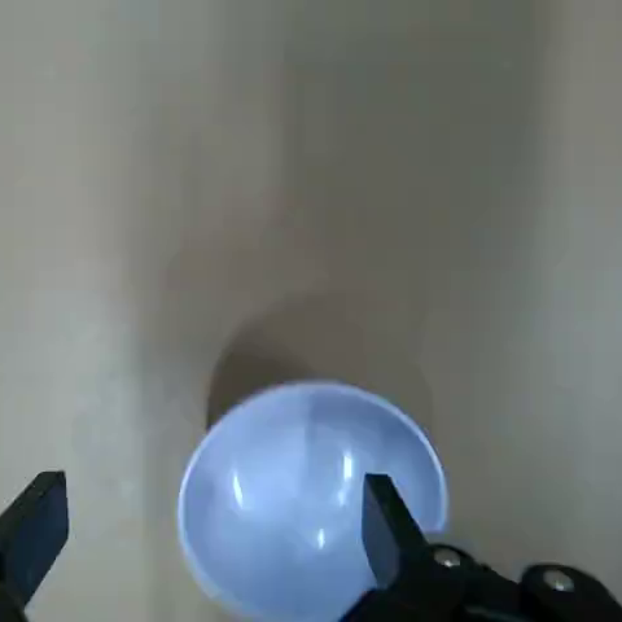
**How far should the hand move laterally to line up with the bowl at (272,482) (millimeters)? Roughly is fine. Number only. Positive means right.**
+22

**how far away is the bowl from the camera in this shot
Answer in millimeters. Roughly is fine. Number only.**
276

**In the gripper's camera frame: up or down to point at the bowl?**
down

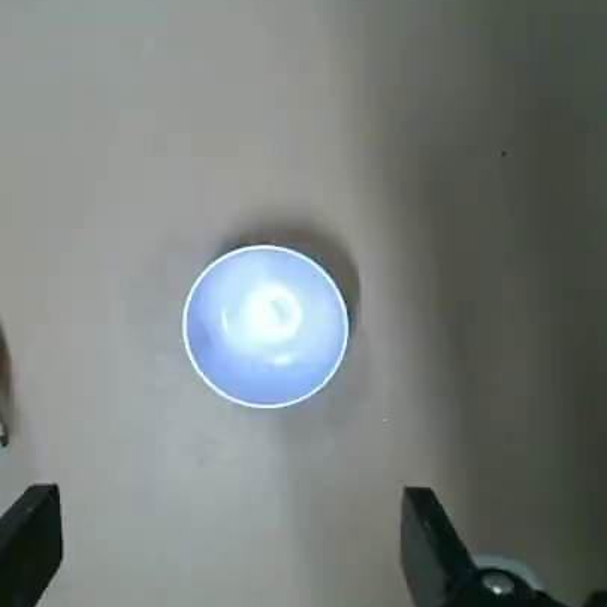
**How far should the hand move laterally to line up with the bowl at (265,311) (millimeters)? Roughly is fine. Number only. Positive means right.**
+2

**how far away is the bowl at (265,311) from the camera in this shot
Answer in millimeters. Roughly is fine. Number only.**
510

